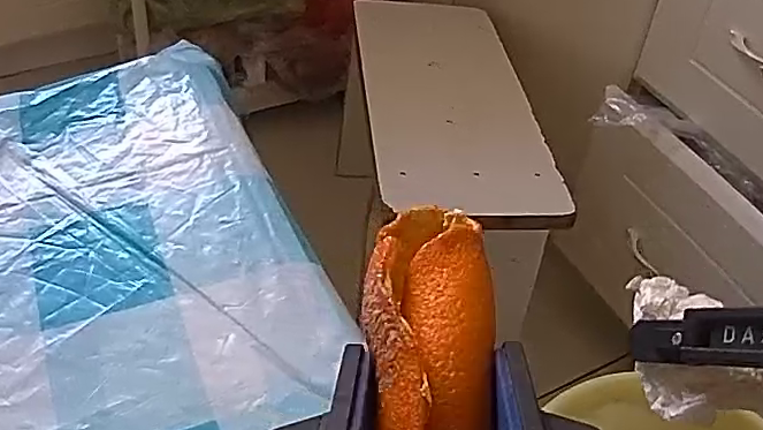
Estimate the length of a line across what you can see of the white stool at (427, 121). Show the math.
Physical size ≈ 41.1 cm
Edges: (372, 0), (522, 329)
Size in the image = √((522 - 372)² + (329 - 0)²) = 362 px
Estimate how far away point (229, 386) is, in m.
0.231
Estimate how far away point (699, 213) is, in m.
0.607
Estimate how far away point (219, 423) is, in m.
0.221
